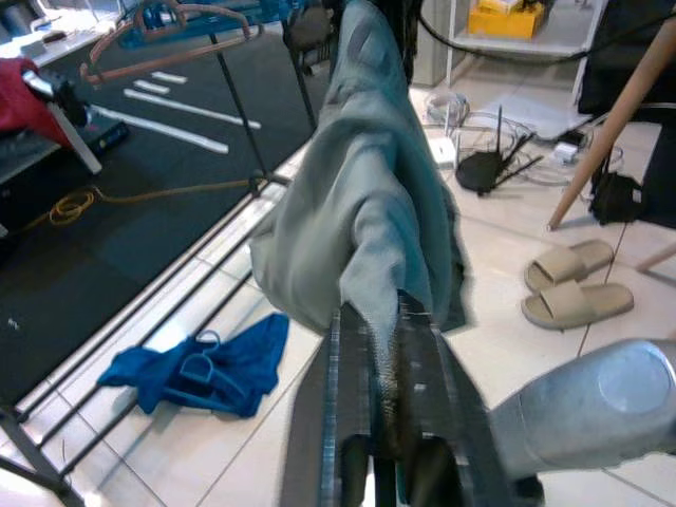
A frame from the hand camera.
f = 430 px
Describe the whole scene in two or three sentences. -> A dark gripper pinches a hanging grey-green cloth in the middle of the view, with a metal rack and hangers beside it. A blue garment lies on the pale tiled floor to the left, and a pair of tan slippers sits to the right near a black device with antennas and tangled cables. On the far left is a dark floor area with white strips and a coiled yellow cord.
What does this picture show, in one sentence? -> A robot gripper holds up a crumpled grey-green piece of fabric above a tiled floor in a cluttered room.
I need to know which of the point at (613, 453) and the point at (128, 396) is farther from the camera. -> point at (128, 396)
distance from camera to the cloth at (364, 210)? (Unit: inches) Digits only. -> 4.5
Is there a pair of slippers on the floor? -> Yes, there is.
